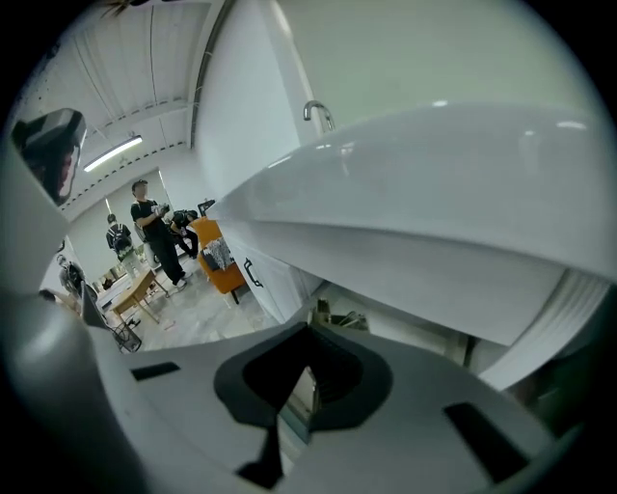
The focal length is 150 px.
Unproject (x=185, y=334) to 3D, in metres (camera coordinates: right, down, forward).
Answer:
(-1.062, 0.721, 0.896)

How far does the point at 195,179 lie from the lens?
9.546 ft

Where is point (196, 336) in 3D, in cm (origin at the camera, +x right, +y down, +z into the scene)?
(-91.4, 69.3, 87.5)

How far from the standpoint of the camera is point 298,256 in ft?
0.673

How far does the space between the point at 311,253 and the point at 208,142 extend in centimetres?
251.1

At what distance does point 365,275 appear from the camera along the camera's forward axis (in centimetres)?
12.9

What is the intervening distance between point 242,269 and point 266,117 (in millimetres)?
912

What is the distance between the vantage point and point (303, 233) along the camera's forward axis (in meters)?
0.167

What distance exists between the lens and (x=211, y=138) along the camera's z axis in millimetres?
1420

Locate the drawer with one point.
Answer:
[337,315]

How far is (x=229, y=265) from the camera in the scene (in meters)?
0.981

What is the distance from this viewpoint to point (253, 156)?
988mm

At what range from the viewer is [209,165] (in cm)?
191.0

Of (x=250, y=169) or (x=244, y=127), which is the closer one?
(x=244, y=127)

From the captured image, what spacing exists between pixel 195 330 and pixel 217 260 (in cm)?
68.0

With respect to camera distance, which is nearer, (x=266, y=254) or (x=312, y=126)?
(x=266, y=254)

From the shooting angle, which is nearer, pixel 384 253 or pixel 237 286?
pixel 384 253

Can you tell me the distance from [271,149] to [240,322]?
1.221m
